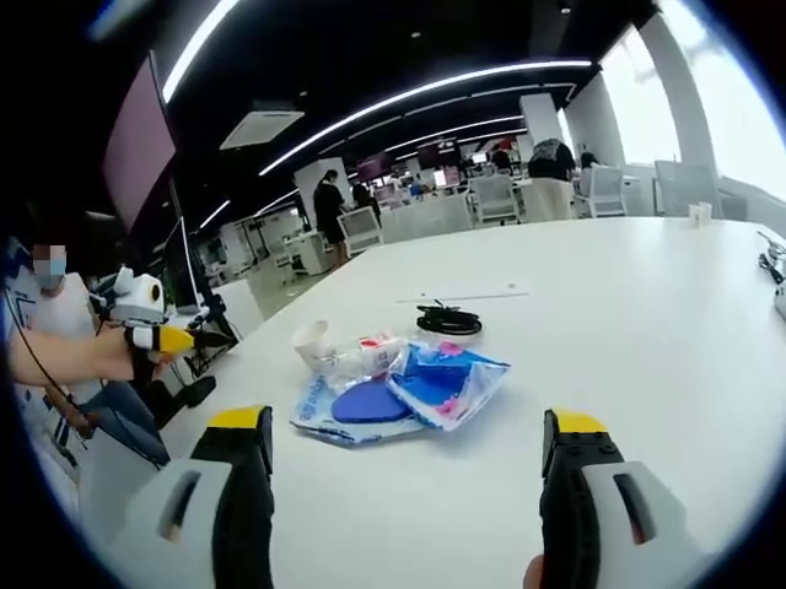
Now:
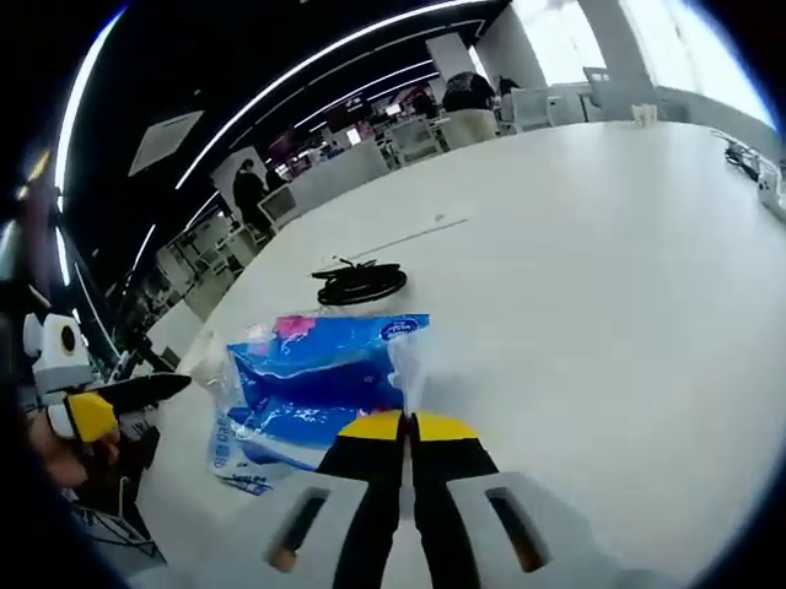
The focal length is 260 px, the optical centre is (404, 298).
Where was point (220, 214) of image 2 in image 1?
[293, 211]
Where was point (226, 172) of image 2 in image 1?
[310, 175]
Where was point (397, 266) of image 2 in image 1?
[476, 317]
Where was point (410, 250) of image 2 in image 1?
[485, 307]
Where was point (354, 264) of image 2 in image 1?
[444, 306]
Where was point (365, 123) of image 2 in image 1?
[453, 168]
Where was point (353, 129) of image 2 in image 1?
[440, 170]
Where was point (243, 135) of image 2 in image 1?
[335, 145]
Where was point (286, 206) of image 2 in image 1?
[365, 228]
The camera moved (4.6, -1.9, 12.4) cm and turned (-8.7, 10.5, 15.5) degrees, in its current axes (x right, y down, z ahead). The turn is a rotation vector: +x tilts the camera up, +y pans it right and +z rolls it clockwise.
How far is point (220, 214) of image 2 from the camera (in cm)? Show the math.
Same point in image 1: (293, 211)
Lens distortion: too large to triangulate
Depth by eye ≈ 422.2 cm
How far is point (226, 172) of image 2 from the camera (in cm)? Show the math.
Same point in image 1: (310, 175)
Lens distortion: too large to triangulate
Depth by eye ≈ 395.4 cm
